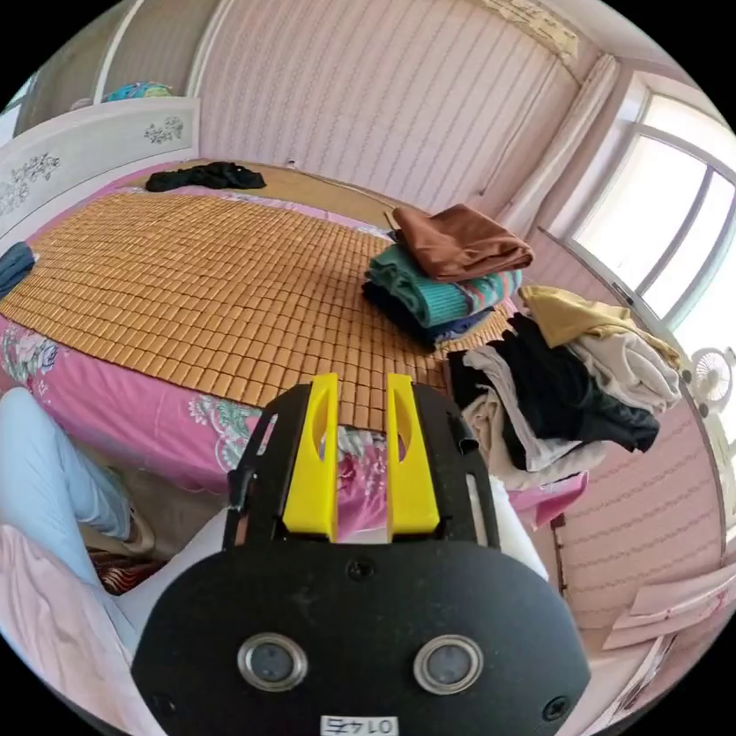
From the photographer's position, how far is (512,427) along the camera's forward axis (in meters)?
0.325

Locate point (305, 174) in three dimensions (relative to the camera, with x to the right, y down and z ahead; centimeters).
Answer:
(-41.9, -132.3, 135.5)

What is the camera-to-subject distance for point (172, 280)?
41.0 cm

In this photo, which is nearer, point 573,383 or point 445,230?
point 573,383

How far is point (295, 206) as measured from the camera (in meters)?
0.880

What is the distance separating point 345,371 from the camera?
1.396ft

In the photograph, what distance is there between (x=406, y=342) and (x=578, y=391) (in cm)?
35.2

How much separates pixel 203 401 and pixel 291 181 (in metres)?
1.445

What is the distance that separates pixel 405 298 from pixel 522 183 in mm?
1888

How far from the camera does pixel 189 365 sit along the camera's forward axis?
32.2 cm

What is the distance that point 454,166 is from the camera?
1.380 m

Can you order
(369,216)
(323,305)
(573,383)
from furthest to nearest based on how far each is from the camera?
(369,216)
(323,305)
(573,383)

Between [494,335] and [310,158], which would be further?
[310,158]

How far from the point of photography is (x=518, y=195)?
1322 mm

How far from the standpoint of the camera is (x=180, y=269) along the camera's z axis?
440 millimetres

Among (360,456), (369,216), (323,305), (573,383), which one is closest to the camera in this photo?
(573,383)

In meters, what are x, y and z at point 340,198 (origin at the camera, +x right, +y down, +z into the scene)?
(-0.145, -0.917, 1.158)

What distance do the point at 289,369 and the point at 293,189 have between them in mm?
1179

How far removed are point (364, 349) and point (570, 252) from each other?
1500 mm

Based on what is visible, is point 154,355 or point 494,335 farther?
point 494,335

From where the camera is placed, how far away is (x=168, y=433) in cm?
27.0

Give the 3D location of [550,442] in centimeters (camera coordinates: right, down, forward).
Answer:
(26.3, 10.5, 28.8)

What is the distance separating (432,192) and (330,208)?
1.052 metres
